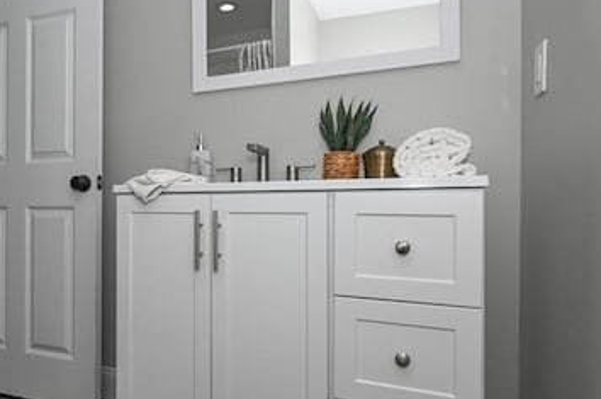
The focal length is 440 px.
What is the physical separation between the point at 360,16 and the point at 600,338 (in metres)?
1.15

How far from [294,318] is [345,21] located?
1.04m

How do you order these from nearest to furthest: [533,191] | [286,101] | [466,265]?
1. [466,265]
2. [533,191]
3. [286,101]

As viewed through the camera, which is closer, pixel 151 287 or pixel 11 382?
pixel 151 287

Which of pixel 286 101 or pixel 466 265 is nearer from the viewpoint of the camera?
pixel 466 265

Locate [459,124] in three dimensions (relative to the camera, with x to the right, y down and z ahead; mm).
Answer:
(478, -236, 1521)

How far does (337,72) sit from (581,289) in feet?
3.11

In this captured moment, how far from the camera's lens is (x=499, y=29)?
151 centimetres

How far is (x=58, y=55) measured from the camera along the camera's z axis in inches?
66.0

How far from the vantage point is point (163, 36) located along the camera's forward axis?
5.84ft

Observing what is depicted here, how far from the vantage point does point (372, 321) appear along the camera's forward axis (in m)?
1.12

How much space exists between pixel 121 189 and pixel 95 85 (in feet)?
2.12

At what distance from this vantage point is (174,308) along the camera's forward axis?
1.24 metres

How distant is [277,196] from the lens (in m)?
1.17

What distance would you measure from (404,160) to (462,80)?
0.42 metres

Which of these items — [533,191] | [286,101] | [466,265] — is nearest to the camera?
[466,265]

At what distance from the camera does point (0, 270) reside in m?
1.71

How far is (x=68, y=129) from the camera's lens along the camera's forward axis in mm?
1665

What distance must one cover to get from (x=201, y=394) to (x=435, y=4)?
55.9 inches

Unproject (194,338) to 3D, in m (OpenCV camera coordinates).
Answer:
(-0.31, 0.40, 1.22)

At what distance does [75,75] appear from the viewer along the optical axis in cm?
166

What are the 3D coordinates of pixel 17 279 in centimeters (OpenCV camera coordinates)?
(-123, 35, 169)

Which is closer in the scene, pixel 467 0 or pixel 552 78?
pixel 552 78
